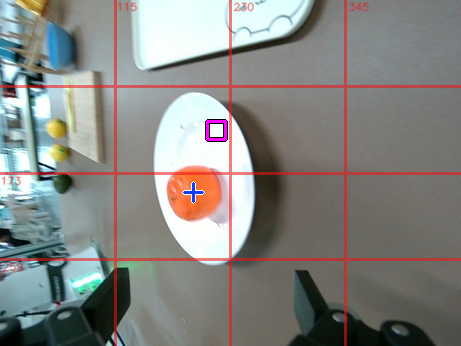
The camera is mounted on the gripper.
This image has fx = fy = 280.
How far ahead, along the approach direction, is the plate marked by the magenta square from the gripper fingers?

Projected onto the approach axis, the distance from the fingertips to the plate marked by the magenta square comes to 213 millimeters.

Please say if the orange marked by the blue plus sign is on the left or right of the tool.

In this image, the orange marked by the blue plus sign sits on the gripper's left.

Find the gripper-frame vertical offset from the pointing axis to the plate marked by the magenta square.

From the hand camera's perspective, the plate marked by the magenta square is offset from the gripper centerline by 93 millimeters up.

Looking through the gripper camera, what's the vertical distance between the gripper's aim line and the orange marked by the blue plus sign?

In the eye-in-hand camera, the up/down gap between the gripper's aim and the orange marked by the blue plus sign is 16 millimeters up.

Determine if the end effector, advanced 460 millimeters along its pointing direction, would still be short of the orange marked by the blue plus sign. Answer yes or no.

no

